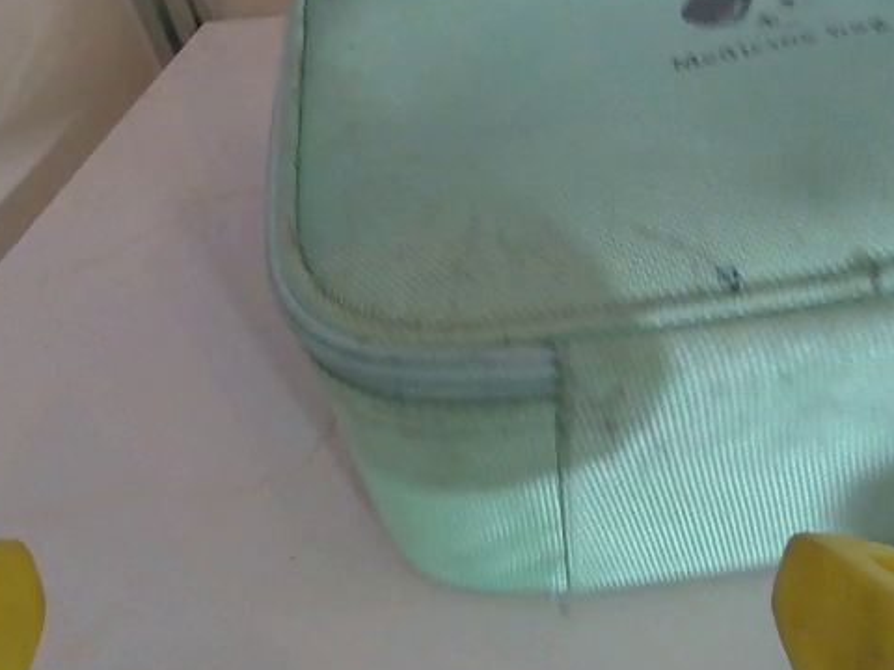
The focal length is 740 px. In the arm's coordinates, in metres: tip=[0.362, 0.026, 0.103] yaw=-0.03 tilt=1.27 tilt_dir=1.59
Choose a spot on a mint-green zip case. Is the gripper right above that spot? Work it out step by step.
Mint-green zip case: at (634, 209)
Spot straight below the gripper: (409, 589)
Offset right in the picture ≈ 0.045 m
Offset up in the picture ≈ 0.069 m
Picture right, in the arm's axes = (cos(yaw), sin(yaw)) = (cos(-0.03), sin(-0.03)) = (1.000, -0.030)
Picture up, in the arm's axes = (-sin(yaw), cos(yaw)) = (0.030, 1.000)
Move = offset right × picture right + offset up × picture up = 0.045 × (1.000, -0.030) + 0.069 × (0.030, 1.000) = (0.047, 0.068) m
Target = tip + move = (0.362, 0.026) + (0.047, 0.068) = (0.409, 0.094) m
Length of the move = √(0.047² + 0.068²) = 0.083 m
Lined up (within 0.02 m)? 0.083 ≥ 0.02, so no
